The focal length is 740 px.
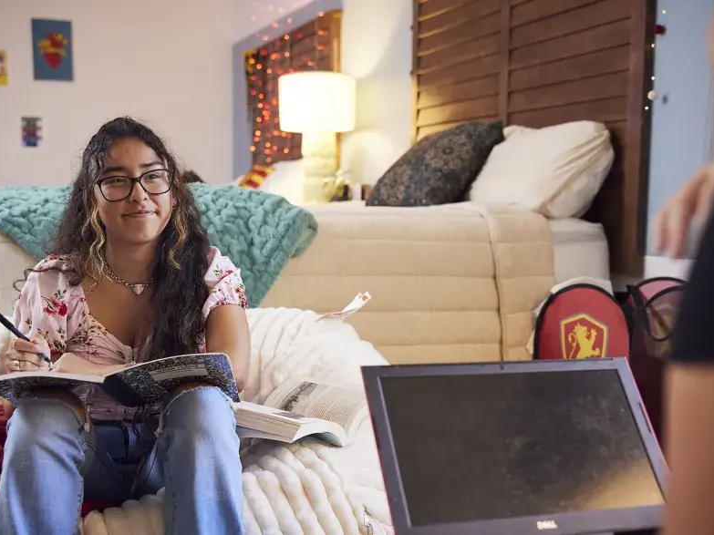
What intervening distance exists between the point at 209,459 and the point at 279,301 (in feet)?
3.39

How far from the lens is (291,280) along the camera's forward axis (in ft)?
6.88

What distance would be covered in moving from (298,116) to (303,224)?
1.74 meters

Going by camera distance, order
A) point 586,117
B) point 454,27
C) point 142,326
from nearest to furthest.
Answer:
point 142,326 → point 586,117 → point 454,27

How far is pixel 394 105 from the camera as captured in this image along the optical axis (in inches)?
142

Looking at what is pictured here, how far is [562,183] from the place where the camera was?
90.3 inches

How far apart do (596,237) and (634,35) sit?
2.04 feet

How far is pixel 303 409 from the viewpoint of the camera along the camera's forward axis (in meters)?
1.48

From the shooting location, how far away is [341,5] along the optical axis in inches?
156

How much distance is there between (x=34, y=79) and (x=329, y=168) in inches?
96.4

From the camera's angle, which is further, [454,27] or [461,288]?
[454,27]

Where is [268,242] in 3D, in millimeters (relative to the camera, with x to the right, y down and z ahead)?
(-241, -67, 2011)

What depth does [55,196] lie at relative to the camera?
2034 mm

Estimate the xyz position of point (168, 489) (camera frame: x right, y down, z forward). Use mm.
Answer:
(-273, 322, 1066)

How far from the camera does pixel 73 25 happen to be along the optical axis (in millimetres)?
4996

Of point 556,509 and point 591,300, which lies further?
point 591,300

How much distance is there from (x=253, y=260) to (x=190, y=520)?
105 cm

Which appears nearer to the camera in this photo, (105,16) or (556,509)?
(556,509)

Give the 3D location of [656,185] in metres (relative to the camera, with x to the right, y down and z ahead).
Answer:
(0.88, -0.24, 2.19)

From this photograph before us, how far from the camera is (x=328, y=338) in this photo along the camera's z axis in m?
1.71

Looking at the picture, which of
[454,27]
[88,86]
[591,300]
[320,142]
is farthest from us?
[88,86]

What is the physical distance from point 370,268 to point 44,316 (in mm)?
1052

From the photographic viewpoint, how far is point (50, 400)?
1.11m
